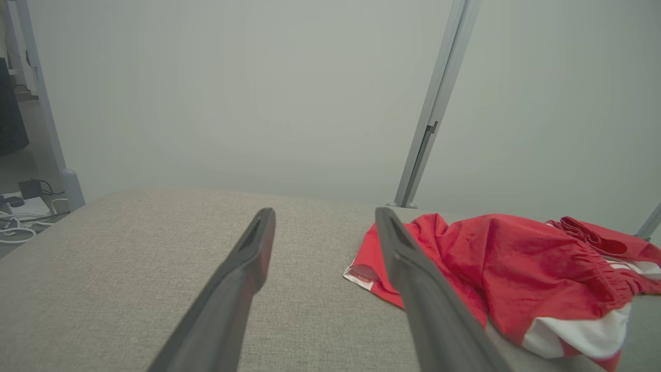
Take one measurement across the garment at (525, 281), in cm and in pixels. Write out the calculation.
Real size ≈ 11.6 cm
Endpoints: (509, 338), (543, 223)
Size in pixels = √((543 − 509)² + (338 − 223)²) = 120 px
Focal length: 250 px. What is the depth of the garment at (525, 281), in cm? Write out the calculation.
Depth = focal length × real size ÷ size in pixels = 250 × 11.6 ÷ 120 = 24.2 cm
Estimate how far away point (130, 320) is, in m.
0.201
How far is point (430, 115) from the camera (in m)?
0.695
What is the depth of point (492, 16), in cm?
58.9
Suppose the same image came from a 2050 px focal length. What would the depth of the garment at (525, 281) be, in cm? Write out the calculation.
Depth = focal length × real size ÷ size in pixels = 2050 × 11.6 ÷ 120 = 198.2 cm
